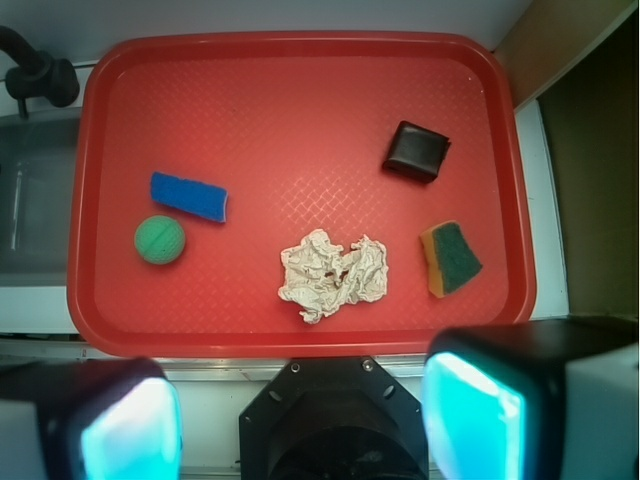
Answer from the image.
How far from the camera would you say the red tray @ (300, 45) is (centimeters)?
Its depth is about 31.5 centimeters.
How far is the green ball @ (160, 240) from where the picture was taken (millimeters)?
Estimated at 258 millimeters.
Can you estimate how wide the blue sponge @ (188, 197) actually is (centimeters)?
2.8 centimeters, roughly.
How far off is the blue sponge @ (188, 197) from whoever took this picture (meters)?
I'd estimate 0.288 meters.
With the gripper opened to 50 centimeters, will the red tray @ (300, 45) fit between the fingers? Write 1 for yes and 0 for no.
1
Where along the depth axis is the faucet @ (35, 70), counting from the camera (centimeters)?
Around 28.5 centimeters.
